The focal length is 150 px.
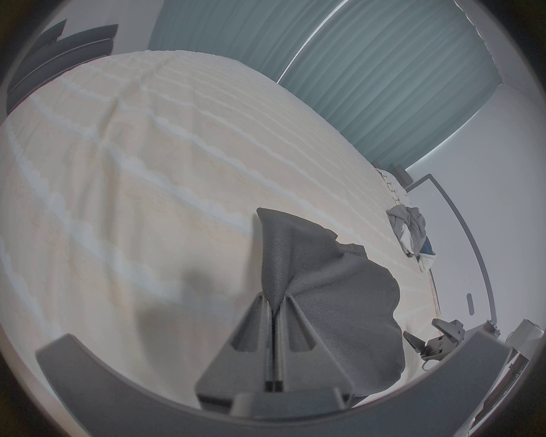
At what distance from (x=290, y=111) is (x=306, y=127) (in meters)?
0.093

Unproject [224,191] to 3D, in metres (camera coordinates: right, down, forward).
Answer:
(-0.049, -0.028, 0.146)

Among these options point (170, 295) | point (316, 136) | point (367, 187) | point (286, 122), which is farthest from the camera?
point (367, 187)

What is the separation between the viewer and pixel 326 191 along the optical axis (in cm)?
27.9

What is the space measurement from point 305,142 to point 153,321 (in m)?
0.432

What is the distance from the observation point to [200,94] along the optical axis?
21.5 cm

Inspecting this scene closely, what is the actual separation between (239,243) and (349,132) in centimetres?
167.1

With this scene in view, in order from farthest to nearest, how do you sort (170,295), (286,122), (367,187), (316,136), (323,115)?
(323,115), (367,187), (316,136), (286,122), (170,295)

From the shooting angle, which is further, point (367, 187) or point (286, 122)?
point (367, 187)

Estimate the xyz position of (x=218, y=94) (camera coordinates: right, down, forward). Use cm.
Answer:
(-11.7, -27.3, 25.2)

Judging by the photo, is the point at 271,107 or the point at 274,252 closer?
the point at 274,252

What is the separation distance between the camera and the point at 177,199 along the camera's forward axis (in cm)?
11.4

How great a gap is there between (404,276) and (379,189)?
1.696 ft

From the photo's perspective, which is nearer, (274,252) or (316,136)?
(274,252)

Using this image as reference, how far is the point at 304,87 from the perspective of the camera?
104.3 centimetres

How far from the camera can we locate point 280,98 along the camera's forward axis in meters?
0.532

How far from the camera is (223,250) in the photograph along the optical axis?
117mm

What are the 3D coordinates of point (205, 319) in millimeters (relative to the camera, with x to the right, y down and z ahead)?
(-46, 68, 84)

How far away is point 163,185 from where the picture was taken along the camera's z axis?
0.366ft

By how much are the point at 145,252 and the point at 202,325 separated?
6.4 cm

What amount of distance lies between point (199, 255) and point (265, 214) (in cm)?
6.6

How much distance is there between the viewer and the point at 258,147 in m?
0.222

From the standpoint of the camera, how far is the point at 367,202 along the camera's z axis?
1.400 ft
